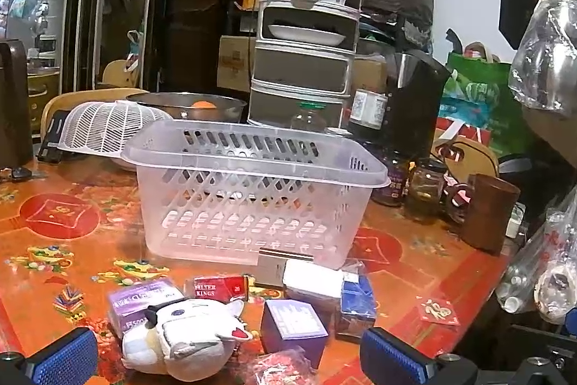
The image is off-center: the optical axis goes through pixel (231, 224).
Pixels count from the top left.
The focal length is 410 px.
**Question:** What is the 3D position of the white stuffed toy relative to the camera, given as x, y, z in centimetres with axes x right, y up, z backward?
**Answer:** (-2.3, -6.5, -25.8)

